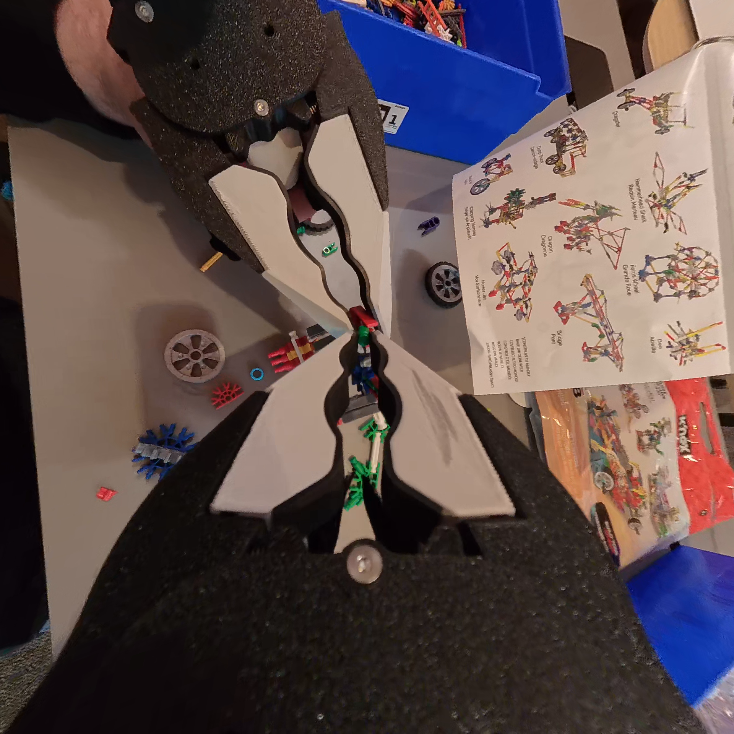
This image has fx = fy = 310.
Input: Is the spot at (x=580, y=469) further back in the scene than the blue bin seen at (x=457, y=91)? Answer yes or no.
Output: Yes
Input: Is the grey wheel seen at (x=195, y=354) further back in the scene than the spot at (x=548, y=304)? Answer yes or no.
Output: Yes
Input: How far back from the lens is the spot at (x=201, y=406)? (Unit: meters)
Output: About 0.223 m
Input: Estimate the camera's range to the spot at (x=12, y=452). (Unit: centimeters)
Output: About 23.4 cm
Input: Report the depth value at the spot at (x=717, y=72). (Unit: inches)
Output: About 6.8 in
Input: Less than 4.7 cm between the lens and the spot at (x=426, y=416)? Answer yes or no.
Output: No
